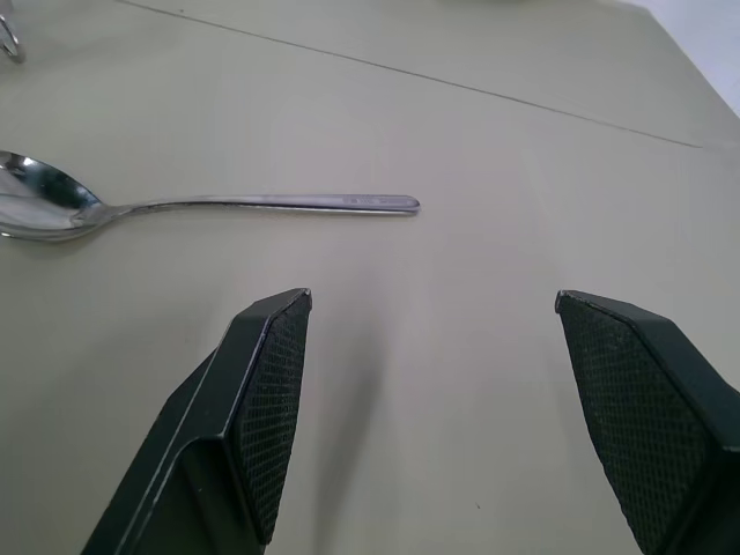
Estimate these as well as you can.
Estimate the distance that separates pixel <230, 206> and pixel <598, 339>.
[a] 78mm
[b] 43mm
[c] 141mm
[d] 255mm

[c] 141mm

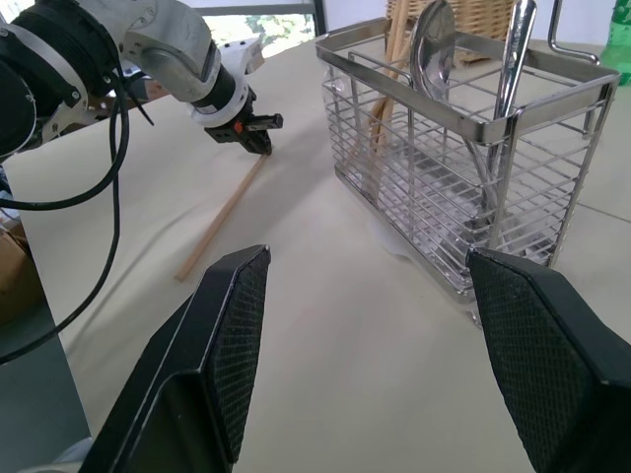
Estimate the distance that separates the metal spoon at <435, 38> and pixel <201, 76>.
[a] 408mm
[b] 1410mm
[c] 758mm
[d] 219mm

[d] 219mm

